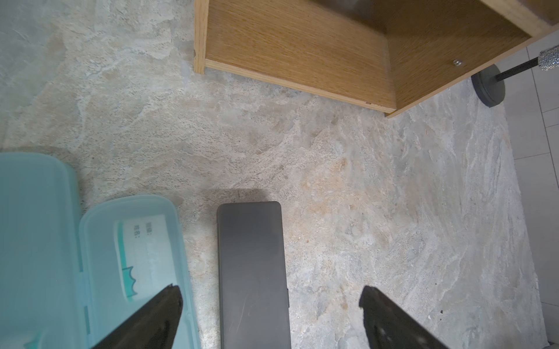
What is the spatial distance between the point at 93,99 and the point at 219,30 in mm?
143

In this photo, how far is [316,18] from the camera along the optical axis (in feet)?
0.900

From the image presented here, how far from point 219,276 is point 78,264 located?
11.2 cm

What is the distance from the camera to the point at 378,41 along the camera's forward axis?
31.3cm

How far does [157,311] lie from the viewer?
75 millimetres

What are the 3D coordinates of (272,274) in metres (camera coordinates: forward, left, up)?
(0.198, 0.000, -0.088)

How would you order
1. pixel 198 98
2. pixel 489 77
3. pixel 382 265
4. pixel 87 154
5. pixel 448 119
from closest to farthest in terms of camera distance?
pixel 87 154 < pixel 198 98 < pixel 382 265 < pixel 448 119 < pixel 489 77

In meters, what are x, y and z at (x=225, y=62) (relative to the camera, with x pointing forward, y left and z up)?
(0.216, 0.052, 0.123)

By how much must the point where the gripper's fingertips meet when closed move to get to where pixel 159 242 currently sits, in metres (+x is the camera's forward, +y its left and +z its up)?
(0.078, 0.100, 0.000)

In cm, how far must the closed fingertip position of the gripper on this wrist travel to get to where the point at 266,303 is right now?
11.4

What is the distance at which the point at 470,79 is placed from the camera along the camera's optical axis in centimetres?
45.2

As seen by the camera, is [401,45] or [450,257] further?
[450,257]

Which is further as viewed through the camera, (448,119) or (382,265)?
(448,119)

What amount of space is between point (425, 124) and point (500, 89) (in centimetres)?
28.8

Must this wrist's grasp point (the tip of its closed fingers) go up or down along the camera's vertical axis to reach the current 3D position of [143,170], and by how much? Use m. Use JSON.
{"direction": "up", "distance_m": 0.061}

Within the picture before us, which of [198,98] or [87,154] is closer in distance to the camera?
[87,154]

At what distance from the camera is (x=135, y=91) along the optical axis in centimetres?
20.0

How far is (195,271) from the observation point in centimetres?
19.6

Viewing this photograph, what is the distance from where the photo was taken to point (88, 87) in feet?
0.610

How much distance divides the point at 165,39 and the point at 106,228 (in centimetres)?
19.5

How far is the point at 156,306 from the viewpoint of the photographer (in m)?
0.077

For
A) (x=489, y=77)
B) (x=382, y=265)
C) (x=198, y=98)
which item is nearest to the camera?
(x=198, y=98)

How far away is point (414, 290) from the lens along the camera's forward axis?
29.7 centimetres

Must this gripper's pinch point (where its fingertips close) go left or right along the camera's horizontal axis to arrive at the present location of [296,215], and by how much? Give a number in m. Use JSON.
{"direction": "right", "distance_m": 0.030}

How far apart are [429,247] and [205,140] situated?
381 millimetres

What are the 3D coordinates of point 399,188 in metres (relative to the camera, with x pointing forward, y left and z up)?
(0.318, -0.207, -0.010)

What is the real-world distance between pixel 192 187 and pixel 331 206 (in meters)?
0.177
